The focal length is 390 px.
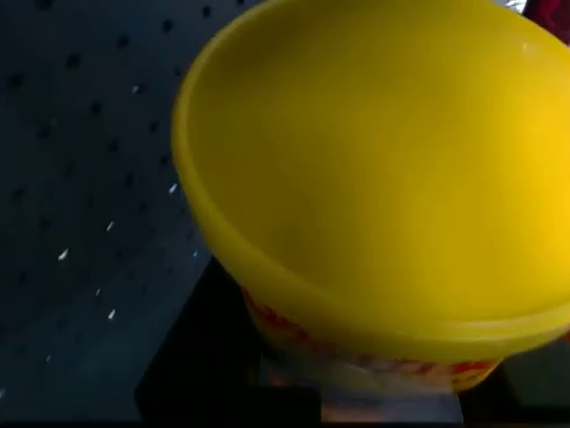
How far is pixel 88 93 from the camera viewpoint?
22.8 cm

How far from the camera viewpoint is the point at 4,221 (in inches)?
9.02

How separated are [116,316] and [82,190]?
0.109 metres

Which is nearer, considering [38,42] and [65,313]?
[38,42]

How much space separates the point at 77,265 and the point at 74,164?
72mm

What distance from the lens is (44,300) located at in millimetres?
267

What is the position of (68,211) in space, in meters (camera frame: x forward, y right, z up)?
(0.251, -0.132, 0.002)

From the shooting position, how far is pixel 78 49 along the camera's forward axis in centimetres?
21.4

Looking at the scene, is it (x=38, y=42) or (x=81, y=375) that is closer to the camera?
(x=38, y=42)

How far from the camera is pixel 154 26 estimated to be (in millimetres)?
235

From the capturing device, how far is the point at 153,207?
0.963ft

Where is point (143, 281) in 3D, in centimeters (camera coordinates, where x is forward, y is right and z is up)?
(31.7, -11.0, -5.3)

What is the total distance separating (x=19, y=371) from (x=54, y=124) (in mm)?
173

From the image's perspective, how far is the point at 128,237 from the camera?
11.42 inches

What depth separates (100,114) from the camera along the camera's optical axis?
0.781 ft

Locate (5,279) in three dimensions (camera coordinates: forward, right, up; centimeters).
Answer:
(24.4, -16.4, -3.9)

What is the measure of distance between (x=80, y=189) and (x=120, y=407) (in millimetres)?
147

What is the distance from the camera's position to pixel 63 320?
0.928ft

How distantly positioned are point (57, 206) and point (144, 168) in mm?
56

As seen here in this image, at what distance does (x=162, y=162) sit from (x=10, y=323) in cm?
13.8

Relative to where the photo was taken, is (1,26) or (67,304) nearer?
(1,26)
